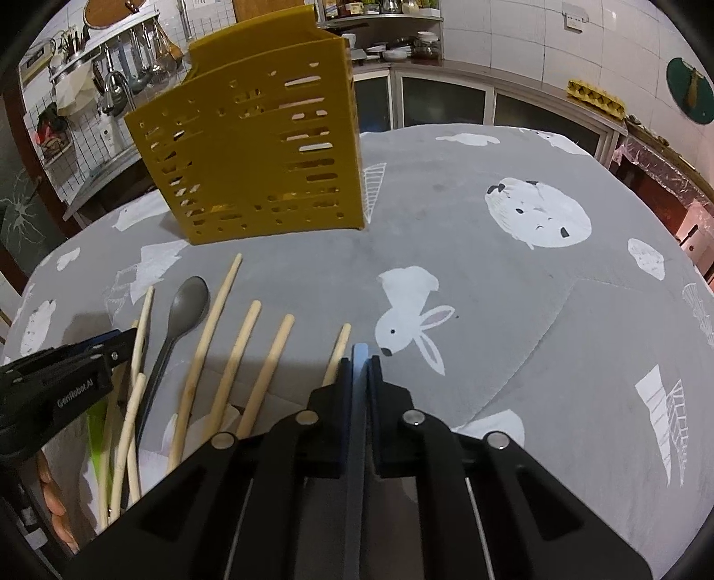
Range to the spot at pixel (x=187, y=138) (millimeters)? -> ~128 mm
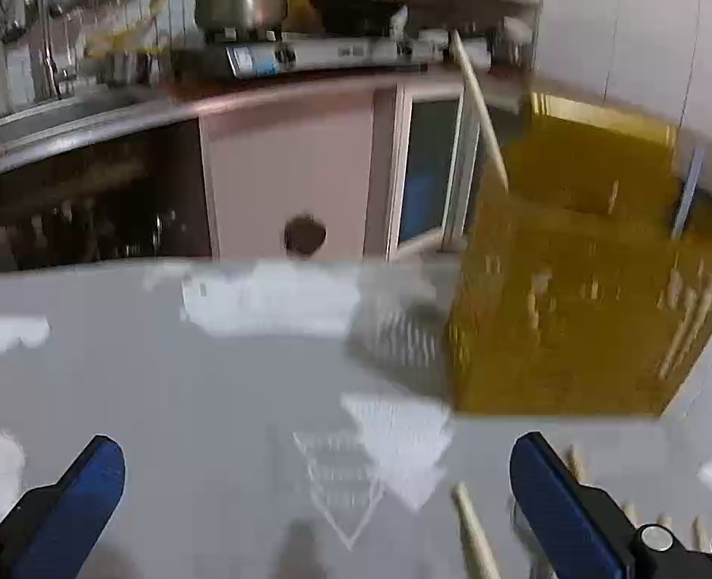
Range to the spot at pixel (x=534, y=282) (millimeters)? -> ~203 mm
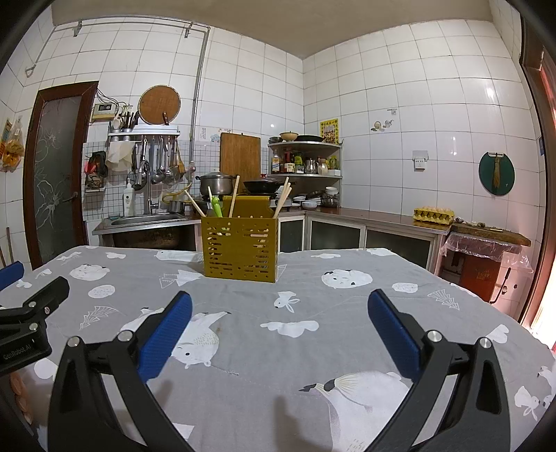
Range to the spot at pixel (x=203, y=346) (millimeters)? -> ~220 mm
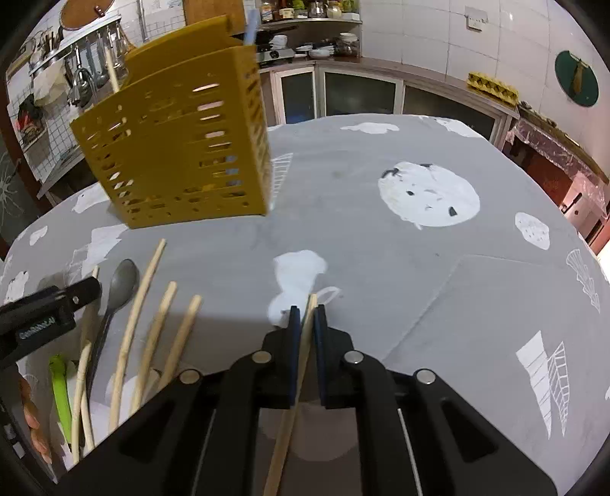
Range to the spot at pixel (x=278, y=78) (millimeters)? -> ~976 mm
